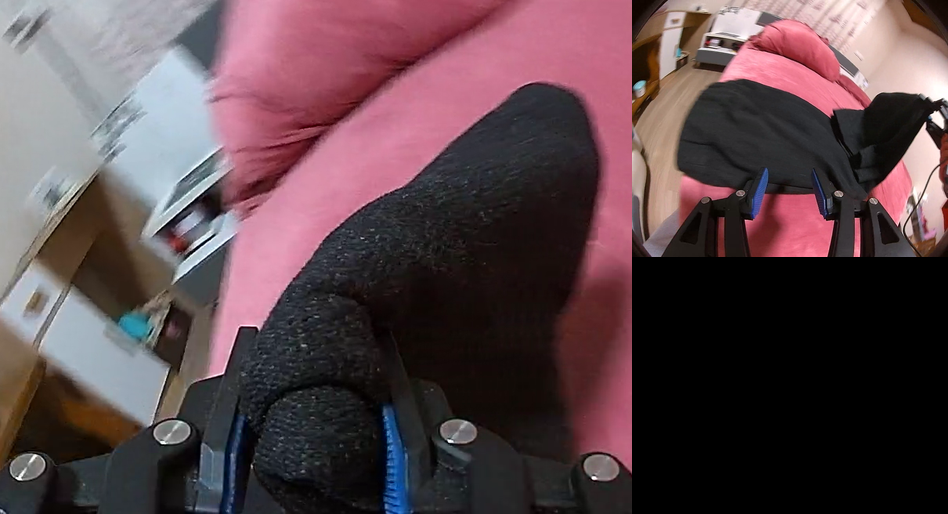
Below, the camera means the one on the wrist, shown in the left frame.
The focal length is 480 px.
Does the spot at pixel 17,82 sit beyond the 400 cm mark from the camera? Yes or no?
No

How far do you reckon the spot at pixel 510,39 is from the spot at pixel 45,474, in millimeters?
897 mm

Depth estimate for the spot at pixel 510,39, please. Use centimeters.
75.2 cm

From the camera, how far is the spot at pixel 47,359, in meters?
1.286 m

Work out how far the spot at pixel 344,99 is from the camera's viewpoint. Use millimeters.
1011 mm

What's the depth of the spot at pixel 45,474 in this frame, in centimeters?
6.8 cm

